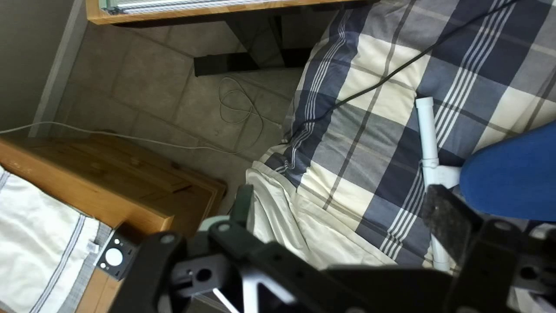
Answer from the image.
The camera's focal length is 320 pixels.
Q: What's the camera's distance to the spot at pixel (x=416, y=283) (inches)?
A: about 3.5 in
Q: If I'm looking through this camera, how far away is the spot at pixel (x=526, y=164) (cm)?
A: about 55.8 cm
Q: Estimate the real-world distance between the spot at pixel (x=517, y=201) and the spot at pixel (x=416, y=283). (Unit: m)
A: about 0.620 m
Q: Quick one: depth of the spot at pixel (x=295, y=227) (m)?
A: about 0.688 m
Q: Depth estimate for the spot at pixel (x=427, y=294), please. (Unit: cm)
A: about 8.6 cm
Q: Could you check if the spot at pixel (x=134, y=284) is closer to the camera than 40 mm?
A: no
